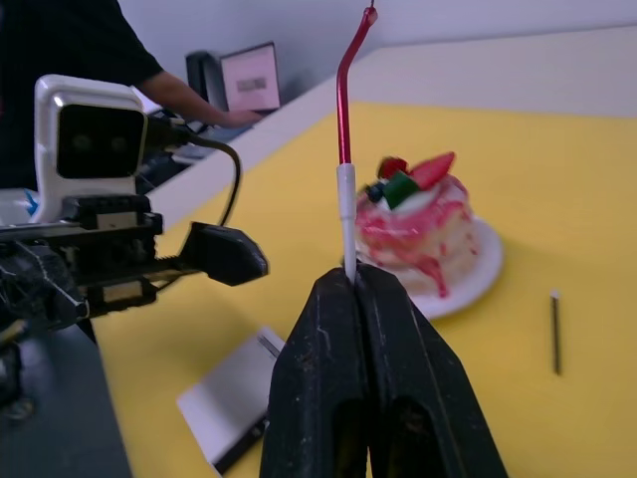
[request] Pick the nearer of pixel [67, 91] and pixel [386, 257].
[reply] pixel [67, 91]
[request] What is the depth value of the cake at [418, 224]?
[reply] around 0.241m
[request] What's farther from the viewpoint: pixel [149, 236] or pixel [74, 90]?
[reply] pixel [149, 236]
